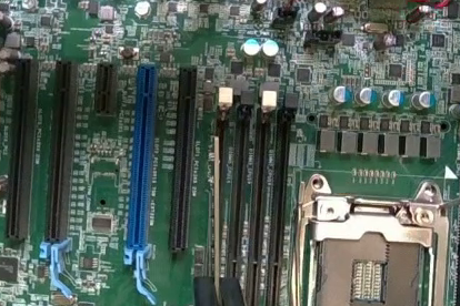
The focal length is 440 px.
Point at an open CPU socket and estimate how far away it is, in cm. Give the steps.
Position in the image: (371, 272)
Endpoints: (309, 264), (446, 270)
Apparent span = √((446 − 309)² + (270 − 264)²) = 137 px
Actual span ≈ 6.9 cm
Depth = focal length × actual span / apparent span = 440 × 6.9 / 137 = 22.2 cm
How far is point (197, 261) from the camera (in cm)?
22.1
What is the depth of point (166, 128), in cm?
22.3
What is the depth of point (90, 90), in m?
0.22
